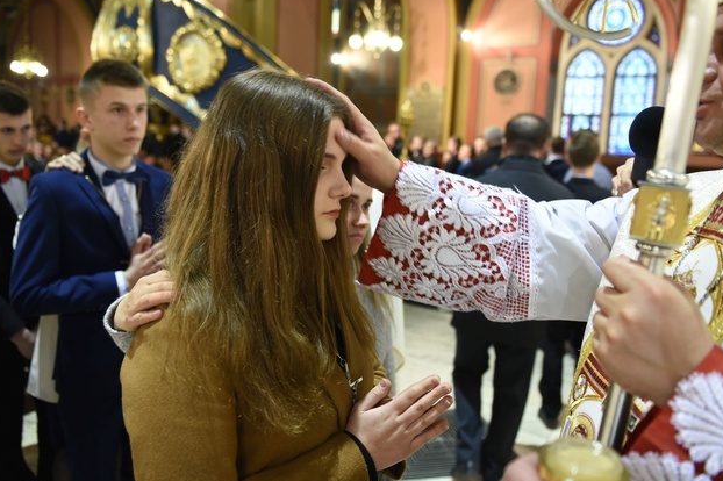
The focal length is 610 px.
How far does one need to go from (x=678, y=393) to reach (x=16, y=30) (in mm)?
22013

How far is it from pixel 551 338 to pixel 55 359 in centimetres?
315

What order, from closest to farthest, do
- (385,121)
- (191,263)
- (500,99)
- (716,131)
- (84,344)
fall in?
(716,131)
(191,263)
(84,344)
(500,99)
(385,121)

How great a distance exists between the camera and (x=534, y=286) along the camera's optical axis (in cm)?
128

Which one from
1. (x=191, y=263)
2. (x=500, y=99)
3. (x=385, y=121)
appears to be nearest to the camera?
(x=191, y=263)

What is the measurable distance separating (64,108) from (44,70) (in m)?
3.47

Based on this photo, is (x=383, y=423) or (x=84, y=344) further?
(x=84, y=344)

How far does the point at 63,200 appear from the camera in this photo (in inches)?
84.7

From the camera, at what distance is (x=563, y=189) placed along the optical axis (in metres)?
3.53

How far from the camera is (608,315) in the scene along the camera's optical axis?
2.39ft

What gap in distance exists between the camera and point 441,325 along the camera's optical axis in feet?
19.7

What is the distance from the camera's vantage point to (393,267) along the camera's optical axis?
4.54 feet

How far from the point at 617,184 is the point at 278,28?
674cm

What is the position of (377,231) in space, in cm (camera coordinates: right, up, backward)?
(3, 2, -136)

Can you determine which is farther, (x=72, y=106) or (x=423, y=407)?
(x=72, y=106)

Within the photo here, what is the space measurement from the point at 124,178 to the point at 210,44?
443 centimetres

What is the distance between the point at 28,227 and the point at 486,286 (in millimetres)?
1688

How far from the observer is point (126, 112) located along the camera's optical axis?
2.37m

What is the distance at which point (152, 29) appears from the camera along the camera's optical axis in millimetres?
6639

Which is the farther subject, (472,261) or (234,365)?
(472,261)

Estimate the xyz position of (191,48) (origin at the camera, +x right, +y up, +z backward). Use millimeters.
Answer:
(-1830, 2066, -6461)

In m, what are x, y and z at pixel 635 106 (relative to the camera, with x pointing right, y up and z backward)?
(5.25, 2.58, -11.79)

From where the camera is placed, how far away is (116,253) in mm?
2259
